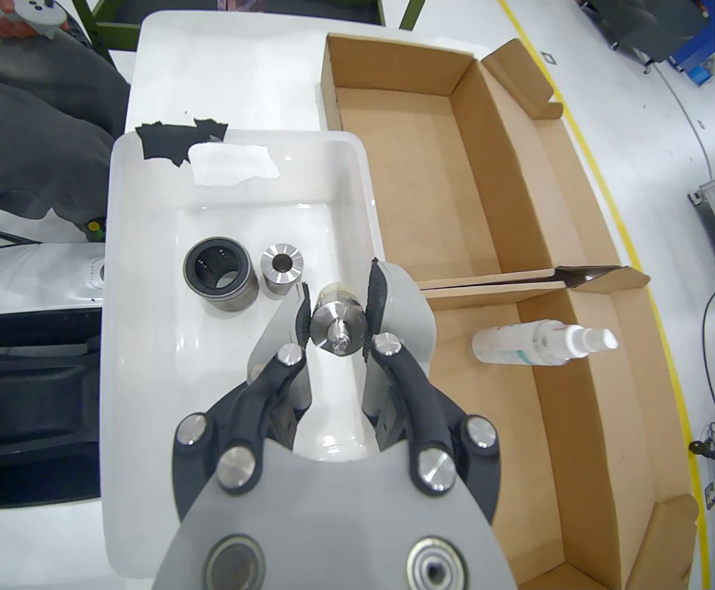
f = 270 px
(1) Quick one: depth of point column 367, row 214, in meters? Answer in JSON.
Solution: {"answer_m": 0.221}
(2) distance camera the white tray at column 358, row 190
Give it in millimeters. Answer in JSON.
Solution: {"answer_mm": 237}
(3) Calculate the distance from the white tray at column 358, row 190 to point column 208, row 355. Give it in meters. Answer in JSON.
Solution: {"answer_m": 0.211}
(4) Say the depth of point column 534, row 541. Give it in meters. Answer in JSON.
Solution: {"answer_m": 0.266}
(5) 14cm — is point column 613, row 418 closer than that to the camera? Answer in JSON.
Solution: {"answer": false}
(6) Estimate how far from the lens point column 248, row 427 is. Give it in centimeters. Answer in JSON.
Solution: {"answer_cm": 6.5}
